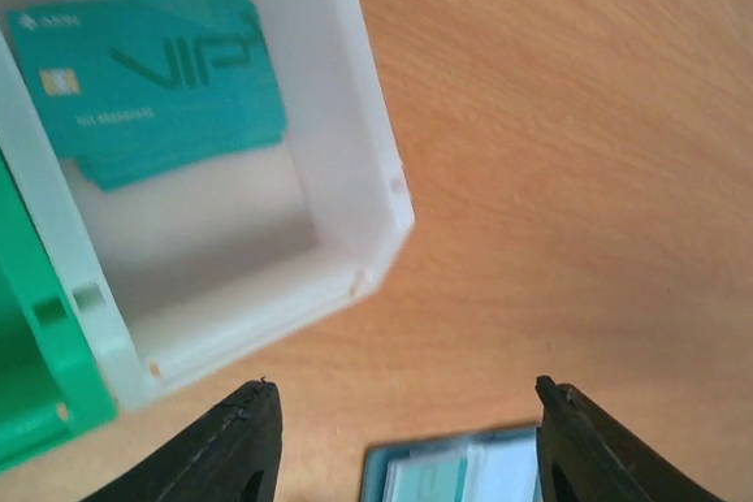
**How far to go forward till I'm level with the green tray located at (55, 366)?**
0.037 metres

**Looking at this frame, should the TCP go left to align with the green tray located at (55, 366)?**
yes

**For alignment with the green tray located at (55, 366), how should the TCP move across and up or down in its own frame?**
left by 0.099 metres, down by 0.024 metres

